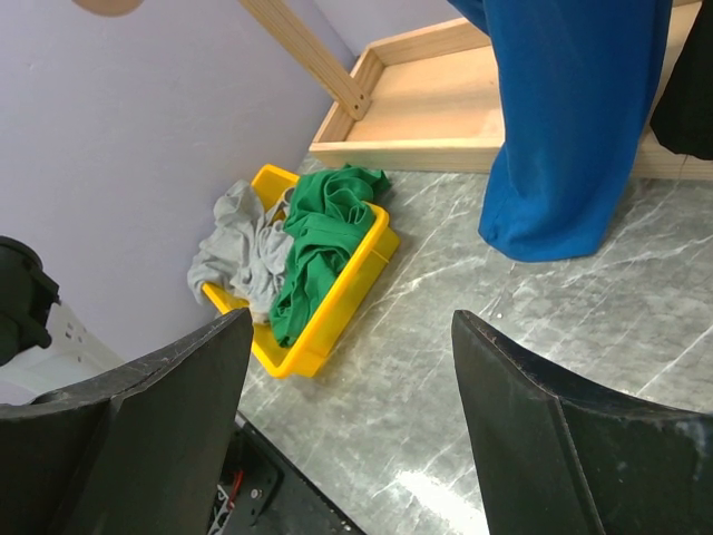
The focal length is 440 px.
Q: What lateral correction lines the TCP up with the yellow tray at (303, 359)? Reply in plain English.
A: About 2.9 inches left.
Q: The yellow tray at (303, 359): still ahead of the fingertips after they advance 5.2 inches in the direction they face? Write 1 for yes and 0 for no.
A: 1
